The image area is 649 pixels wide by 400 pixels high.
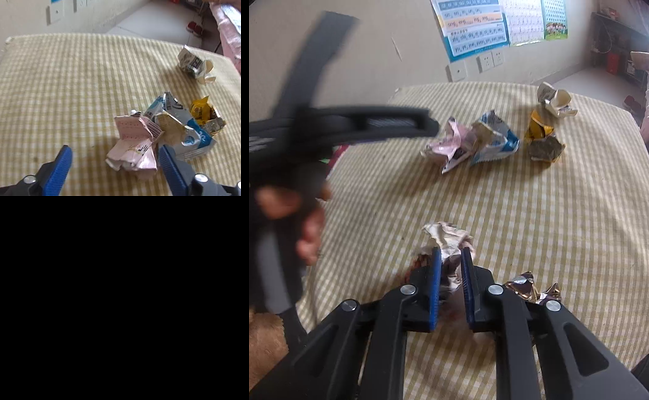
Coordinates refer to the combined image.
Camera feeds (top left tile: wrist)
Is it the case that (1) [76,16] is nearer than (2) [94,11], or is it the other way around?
(1) [76,16]

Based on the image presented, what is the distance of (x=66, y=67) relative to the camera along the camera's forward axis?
0.238m

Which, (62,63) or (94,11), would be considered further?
(94,11)

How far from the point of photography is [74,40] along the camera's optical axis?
0.281 metres

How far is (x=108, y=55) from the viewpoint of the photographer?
26.9 cm

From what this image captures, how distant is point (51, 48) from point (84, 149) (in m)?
0.195

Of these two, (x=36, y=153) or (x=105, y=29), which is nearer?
(x=36, y=153)

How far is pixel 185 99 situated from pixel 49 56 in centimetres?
23.8

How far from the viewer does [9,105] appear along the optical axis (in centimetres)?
18.3

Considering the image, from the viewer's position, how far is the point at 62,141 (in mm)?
170

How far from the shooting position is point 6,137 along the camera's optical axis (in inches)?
6.15

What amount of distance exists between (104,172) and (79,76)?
0.142 m

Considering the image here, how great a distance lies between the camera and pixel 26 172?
0.455 feet

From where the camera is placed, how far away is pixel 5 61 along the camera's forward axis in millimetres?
227

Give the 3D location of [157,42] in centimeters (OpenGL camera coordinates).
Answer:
(7.8, 11.7, -31.6)

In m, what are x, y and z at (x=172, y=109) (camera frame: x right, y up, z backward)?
(0.063, -0.012, -0.182)

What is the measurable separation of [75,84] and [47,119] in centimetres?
6.8
